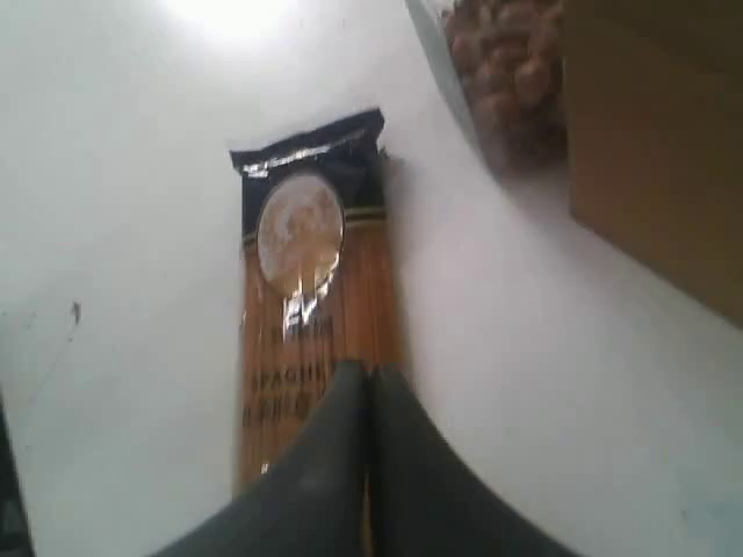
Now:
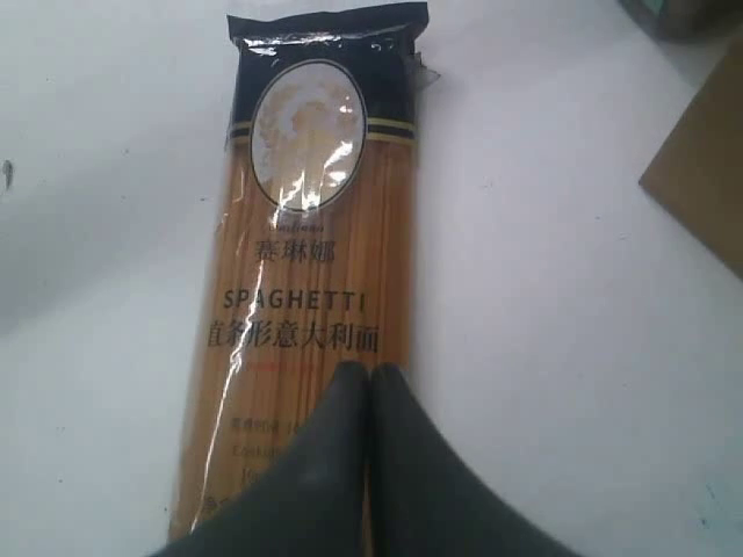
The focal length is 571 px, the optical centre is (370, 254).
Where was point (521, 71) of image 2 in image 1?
[470, 146]
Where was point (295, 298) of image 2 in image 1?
[306, 372]
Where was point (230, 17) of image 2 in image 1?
[231, 152]
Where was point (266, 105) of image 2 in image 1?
[264, 217]
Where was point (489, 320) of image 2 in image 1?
[476, 361]
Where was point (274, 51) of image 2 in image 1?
[266, 173]
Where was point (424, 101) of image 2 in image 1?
[394, 187]
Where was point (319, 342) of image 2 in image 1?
hidden
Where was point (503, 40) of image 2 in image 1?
[450, 124]
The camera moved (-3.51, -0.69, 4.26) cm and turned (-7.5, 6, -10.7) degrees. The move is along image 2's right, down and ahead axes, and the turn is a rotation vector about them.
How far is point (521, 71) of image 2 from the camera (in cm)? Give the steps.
Match in image 1: (470, 146)
Lens distortion: small
Without the rotation = (470, 146) rotated by (7.5, -6, 10.7) degrees = (437, 84)
Shift in x = 437 − 521 = -84 px
Pixels from centre = 437 − 370 = 67 px
Depth = (focal length × move right − pixels from centre × move ahead) ÷ shift = (571 × (-3.51) − 67 × 4.26) ÷ (-84) = (-2004.21 − 285.42) ÷ (-84) = -2289.63 ÷ (-84) = 27.3 cm
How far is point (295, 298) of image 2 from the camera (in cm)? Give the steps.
Match in image 1: (306, 372)
Lens distortion: small
Without the rotation = (306, 372) rotated by (7.5, -6, 10.7) degrees = (232, 278)
Shift in x = 232 − 295 = -63 px
Pixels from centre = 232 − 370 = -138 px
Depth = (focal length × move right − pixels from centre × move ahead) ÷ shift = (571 × (-3.51) − (-138) × 4.26) ÷ (-63) = (-2004.21 − (-587.88)) ÷ (-63) = -1416.33 ÷ (-63) = 22.5 cm
